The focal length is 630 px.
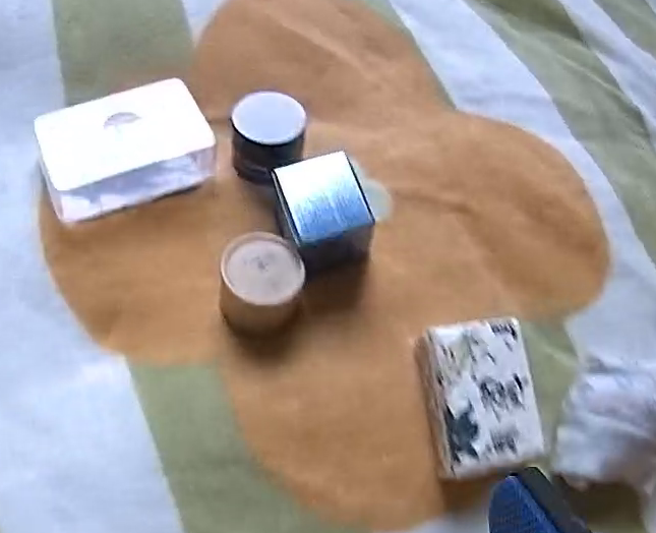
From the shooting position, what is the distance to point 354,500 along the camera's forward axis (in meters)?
0.241

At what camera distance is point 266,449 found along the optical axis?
9.33 inches

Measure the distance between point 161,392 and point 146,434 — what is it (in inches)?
0.73

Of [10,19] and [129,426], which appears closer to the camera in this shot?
[129,426]

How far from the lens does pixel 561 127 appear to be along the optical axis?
13.83 inches

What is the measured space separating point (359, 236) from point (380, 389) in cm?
6.4

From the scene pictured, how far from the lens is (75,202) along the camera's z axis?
0.265m

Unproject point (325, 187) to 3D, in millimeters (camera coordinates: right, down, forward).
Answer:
(-1, -33, 262)

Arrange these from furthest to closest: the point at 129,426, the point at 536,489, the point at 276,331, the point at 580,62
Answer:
the point at 580,62 > the point at 276,331 > the point at 129,426 > the point at 536,489

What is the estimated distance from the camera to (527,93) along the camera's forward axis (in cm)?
36.1

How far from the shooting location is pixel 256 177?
0.960 feet

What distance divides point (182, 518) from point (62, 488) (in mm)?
47

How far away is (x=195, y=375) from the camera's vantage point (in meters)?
0.243

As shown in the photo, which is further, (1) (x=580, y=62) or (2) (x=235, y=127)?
(1) (x=580, y=62)

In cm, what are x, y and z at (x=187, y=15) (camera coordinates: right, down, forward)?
(-7.4, -14.0, 32.4)

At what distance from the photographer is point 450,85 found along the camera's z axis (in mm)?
352

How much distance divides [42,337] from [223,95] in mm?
154

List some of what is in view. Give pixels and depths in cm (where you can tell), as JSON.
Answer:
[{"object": "white patterned box", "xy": [482, 395], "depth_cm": 25.1}, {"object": "tan round jar", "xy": [260, 283], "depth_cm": 24.6}, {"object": "clear plastic box", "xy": [123, 161]}, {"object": "blue cube box", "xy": [324, 212], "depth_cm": 25.7}, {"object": "crumpled white tissue", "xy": [624, 418], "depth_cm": 24.8}, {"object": "black round jar", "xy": [269, 135], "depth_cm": 27.9}]
